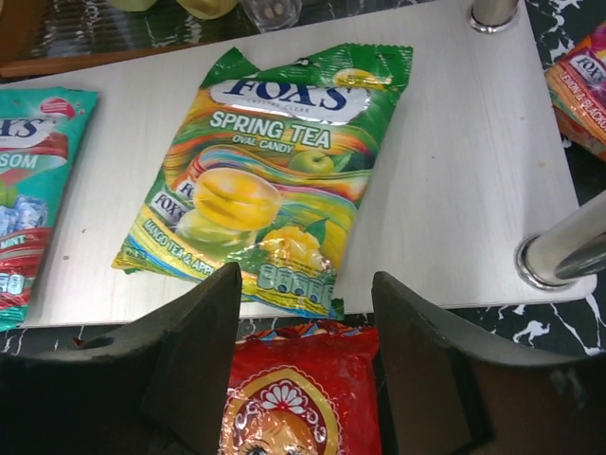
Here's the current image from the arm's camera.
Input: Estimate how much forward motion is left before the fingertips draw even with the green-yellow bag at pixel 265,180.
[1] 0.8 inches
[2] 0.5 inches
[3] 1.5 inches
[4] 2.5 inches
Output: [4]
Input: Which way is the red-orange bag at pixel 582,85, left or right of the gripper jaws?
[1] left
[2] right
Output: [2]
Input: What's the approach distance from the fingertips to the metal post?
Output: 0.5 inches.
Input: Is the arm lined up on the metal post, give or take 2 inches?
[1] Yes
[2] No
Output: [2]
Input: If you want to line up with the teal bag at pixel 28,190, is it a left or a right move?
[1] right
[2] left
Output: [2]
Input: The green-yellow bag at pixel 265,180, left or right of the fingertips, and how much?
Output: Left 0.8 inches.
